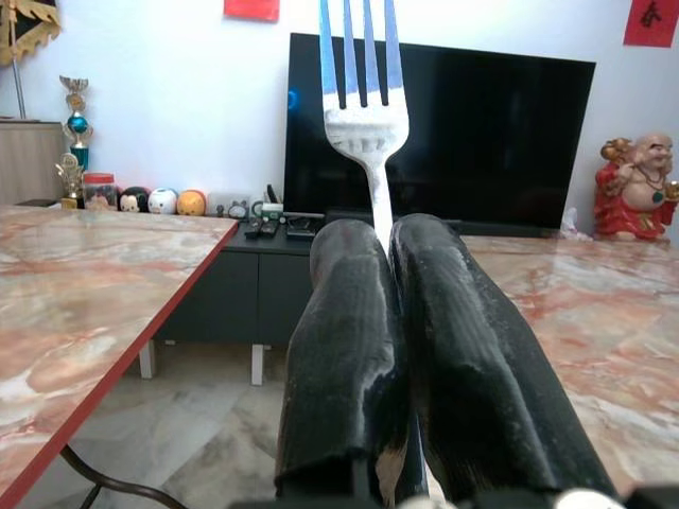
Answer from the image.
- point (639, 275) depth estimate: 31.3in
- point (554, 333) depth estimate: 20.7in
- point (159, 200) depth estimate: 63.4in
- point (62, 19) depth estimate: 59.7in
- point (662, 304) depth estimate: 25.4in
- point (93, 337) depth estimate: 17.6in
